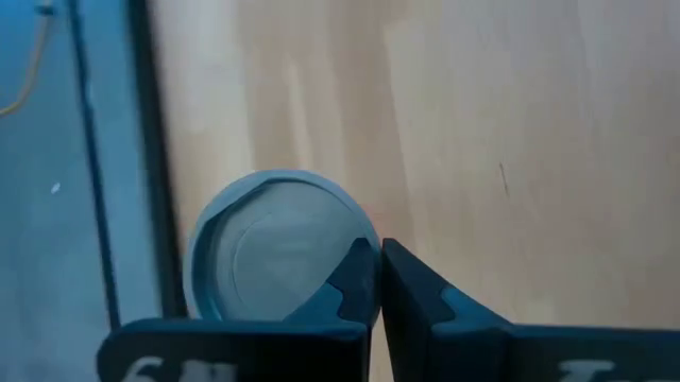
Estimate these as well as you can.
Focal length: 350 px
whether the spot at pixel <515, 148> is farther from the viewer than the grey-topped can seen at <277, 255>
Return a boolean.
True
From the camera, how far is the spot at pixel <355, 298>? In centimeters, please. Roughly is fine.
7 cm.
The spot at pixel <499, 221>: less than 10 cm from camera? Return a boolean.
False
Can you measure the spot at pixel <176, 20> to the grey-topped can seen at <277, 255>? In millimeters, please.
345 mm.
